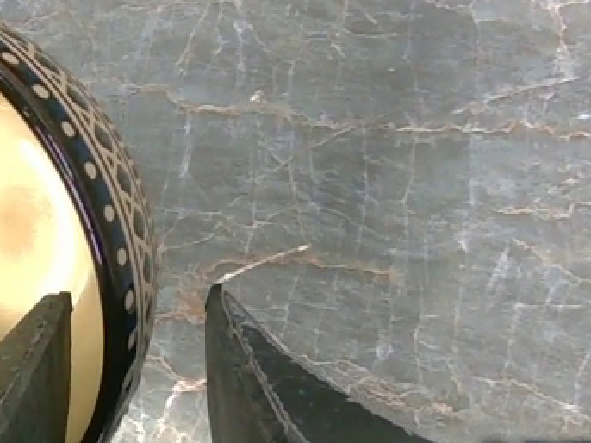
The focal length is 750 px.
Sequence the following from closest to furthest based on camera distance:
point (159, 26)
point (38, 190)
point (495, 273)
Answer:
point (38, 190) → point (495, 273) → point (159, 26)

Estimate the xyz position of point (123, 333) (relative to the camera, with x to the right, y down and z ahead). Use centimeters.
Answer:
(-2.8, 1.8, 11.8)

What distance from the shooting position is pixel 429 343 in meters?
0.244

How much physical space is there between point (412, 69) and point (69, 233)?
13.8 centimetres

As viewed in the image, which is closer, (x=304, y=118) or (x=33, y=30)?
(x=304, y=118)

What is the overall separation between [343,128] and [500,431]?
10.6cm

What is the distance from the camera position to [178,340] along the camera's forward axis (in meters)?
0.258

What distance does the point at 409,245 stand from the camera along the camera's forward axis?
0.820 feet

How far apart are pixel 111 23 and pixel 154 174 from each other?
2.53 inches

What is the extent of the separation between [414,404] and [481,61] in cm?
11.1

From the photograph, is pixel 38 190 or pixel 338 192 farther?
pixel 338 192

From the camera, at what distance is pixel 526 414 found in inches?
9.33

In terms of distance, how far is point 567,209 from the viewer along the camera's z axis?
0.244 meters

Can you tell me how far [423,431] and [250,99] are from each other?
124 mm

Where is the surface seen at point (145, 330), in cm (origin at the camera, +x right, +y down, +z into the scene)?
(-2.6, 1.9, 12.6)

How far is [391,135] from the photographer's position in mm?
256

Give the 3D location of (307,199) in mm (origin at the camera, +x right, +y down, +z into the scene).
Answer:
(3, -8, 257)

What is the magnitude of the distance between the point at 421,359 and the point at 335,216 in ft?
0.173

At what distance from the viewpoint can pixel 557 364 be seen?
23.8 cm

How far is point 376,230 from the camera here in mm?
252

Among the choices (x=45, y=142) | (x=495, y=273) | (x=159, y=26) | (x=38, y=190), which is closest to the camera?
(x=45, y=142)

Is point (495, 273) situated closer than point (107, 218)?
No

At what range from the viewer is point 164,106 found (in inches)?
10.71
